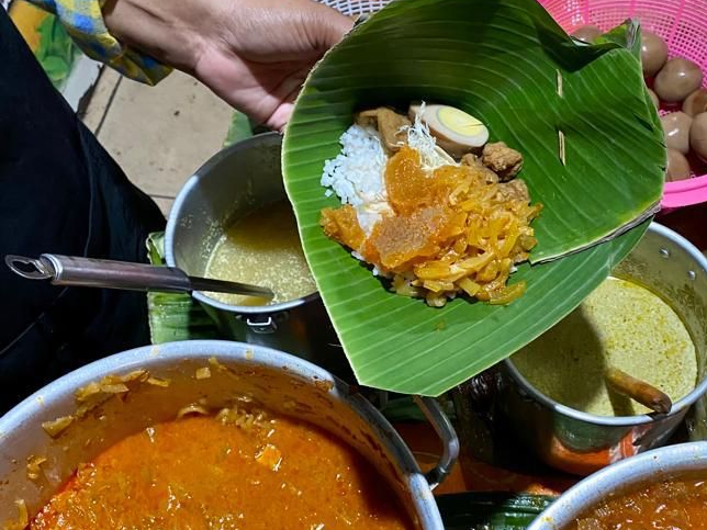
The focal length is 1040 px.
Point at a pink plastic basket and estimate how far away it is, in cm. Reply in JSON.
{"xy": [686, 34], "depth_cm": 107.4}
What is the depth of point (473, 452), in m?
0.881
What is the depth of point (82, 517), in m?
0.817
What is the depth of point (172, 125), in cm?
163.7
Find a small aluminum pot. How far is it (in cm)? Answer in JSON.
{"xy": [204, 227], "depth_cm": 93.6}
